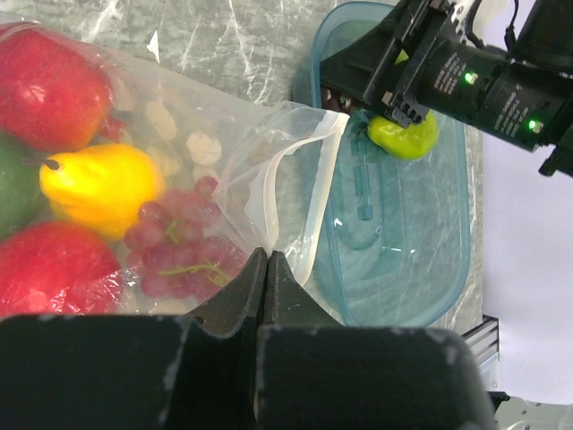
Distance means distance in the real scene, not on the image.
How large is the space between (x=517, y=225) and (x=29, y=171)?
0.759 metres

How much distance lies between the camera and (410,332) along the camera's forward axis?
3.3 cm

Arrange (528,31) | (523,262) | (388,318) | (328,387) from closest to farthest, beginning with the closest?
(328,387), (528,31), (388,318), (523,262)

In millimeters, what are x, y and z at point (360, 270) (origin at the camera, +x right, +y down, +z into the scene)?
(101, 72, 471)

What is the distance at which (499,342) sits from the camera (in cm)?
72.8

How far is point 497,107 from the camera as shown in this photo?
261 mm

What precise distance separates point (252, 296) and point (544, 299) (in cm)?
75.7

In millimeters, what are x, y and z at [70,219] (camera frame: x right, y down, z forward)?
(-135, 1, 219)

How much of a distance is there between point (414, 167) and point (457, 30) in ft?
0.832

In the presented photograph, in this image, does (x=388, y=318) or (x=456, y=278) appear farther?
(x=456, y=278)

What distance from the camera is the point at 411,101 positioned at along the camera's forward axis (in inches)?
12.22

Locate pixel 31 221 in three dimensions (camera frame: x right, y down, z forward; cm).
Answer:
(-16.2, 0.3, 22.2)

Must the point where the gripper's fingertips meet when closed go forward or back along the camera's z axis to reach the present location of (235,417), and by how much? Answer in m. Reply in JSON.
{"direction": "back", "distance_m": 0.082}

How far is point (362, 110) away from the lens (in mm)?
451

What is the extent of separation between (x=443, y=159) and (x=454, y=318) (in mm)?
286

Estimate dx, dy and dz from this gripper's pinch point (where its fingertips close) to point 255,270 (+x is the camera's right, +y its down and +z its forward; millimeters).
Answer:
(-4, 0, -33)

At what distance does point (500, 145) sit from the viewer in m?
0.672

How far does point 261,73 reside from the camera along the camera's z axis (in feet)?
1.208

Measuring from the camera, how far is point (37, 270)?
0.194m

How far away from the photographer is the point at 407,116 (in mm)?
327

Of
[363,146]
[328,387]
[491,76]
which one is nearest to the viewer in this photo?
[328,387]

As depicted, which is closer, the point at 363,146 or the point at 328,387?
the point at 328,387

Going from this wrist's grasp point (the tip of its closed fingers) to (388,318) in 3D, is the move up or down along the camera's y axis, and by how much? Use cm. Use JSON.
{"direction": "down", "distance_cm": 13.0}

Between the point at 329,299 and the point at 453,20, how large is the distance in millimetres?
317

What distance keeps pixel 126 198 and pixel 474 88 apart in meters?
0.270

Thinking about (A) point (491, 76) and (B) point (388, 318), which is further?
(B) point (388, 318)

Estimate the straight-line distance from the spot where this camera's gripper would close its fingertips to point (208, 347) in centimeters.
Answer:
10.7
